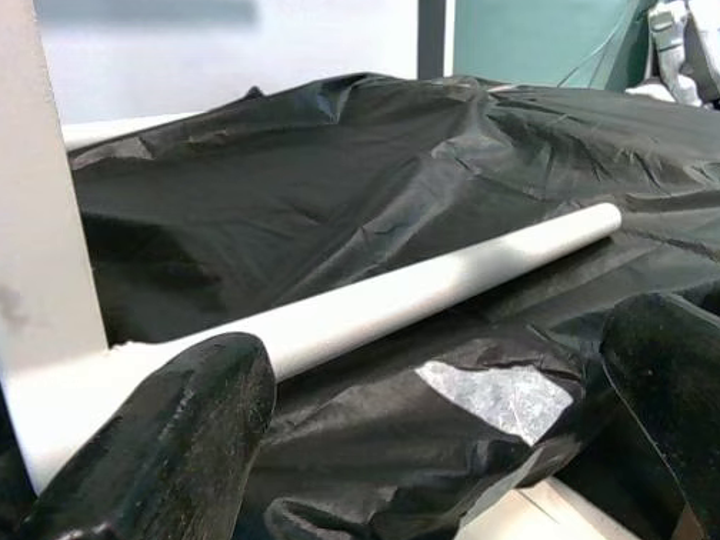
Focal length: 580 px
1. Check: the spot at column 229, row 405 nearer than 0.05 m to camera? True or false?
False
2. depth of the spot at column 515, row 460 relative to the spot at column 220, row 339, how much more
Estimated 0.13 m.
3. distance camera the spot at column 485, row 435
Depth: 0.23 m.
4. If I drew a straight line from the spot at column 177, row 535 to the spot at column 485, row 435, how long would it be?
Around 0.19 m, point to point.
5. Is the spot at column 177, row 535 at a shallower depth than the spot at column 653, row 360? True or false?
True
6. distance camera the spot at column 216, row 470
I'd say 0.08 m.
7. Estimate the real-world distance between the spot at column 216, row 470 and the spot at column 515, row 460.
Around 0.18 m, point to point.
